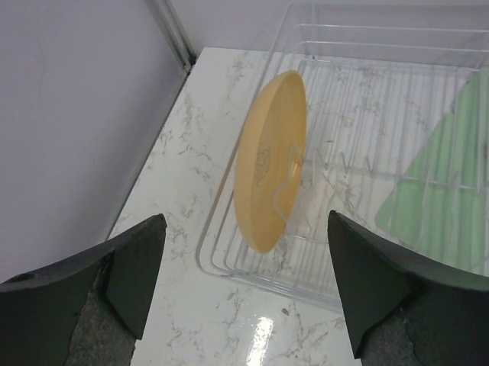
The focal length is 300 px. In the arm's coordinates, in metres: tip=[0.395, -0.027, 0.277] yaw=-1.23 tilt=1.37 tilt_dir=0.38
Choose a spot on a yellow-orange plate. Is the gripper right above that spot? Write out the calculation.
Yellow-orange plate: pixel (272, 142)
Going straight down, the gripper lands at: (287, 292)
Gap right in the image ≈ 0.001 m
Gap up in the image ≈ 0.152 m
Image right, in the arm's axes = (cos(yaw), sin(yaw)) = (cos(-1.23), sin(-1.23)) = (0.334, -0.942)
Image up, in the arm's axes = (-sin(yaw), cos(yaw)) = (0.942, 0.334)
Move = gap right × image right + gap up × image up = 0.001 × (0.334, -0.942) + 0.152 × (0.942, 0.334) = (0.144, 0.050) m
Target = tip + move = (0.395, -0.027) + (0.144, 0.050) = (0.539, 0.023) m
Distance to move = √(0.144² + 0.050²) = 0.152 m
Lined up (within 0.02 m)? 0.152 ≥ 0.02, so no
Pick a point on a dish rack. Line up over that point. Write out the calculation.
Dish rack: pixel (394, 74)
Going straight down, the gripper lands at: (287, 292)
Gap right in the image ≈ 0.194 m
Gap up in the image ≈ 0.325 m
Image right, in the arm's axes = (cos(yaw), sin(yaw)) = (cos(-1.23), sin(-1.23)) = (0.334, -0.942)
Image up, in the arm's axes = (-sin(yaw), cos(yaw)) = (0.942, 0.334)
Move = gap right × image right + gap up × image up = 0.194 × (0.334, -0.942) + 0.325 × (0.942, 0.334) = (0.371, -0.074) m
Target = tip + move = (0.395, -0.027) + (0.371, -0.074) = (0.766, -0.101) m
Distance to move = √(0.371² + (-0.074)²) = 0.378 m
Lined up to begin with (within 0.02 m)? 0.378 ≥ 0.02, so no
